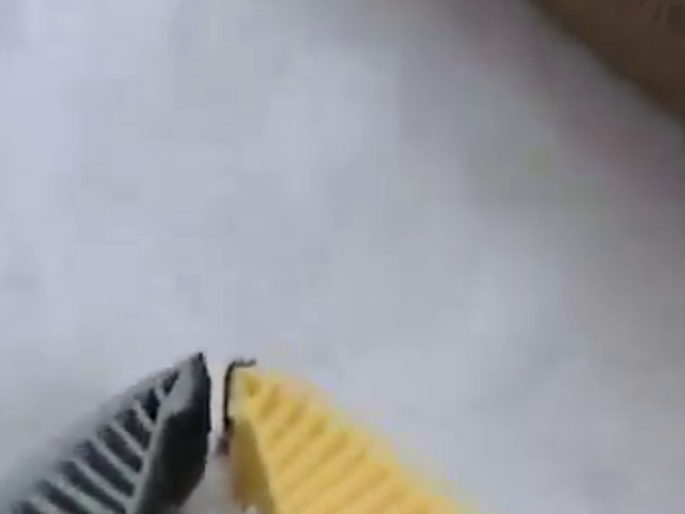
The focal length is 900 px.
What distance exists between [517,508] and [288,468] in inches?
2.56

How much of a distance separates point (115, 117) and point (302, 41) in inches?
1.74

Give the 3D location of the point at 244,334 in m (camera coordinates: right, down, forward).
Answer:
(-0.019, 0.015, 0.173)

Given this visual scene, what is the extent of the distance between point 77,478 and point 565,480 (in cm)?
9.2

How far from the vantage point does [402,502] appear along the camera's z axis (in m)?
0.101

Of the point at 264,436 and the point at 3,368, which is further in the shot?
the point at 3,368

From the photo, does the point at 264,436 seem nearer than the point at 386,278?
Yes

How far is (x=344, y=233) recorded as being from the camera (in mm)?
180

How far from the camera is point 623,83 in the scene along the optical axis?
189 millimetres

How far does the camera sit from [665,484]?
16.0 centimetres

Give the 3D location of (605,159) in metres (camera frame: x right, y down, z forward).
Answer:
(0.052, -0.019, 0.183)

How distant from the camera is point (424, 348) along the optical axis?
6.70 inches

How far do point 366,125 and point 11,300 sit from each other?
0.265 ft

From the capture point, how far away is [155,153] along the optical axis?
7.42 inches

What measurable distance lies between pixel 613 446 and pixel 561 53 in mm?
81

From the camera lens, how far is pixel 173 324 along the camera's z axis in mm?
174

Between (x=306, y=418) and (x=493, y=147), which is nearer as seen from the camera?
(x=306, y=418)

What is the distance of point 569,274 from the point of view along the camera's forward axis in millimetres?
174

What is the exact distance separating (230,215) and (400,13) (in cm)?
6.0

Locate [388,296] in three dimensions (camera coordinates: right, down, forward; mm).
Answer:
(9, 7, 174)

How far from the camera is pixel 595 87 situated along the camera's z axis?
0.189 metres
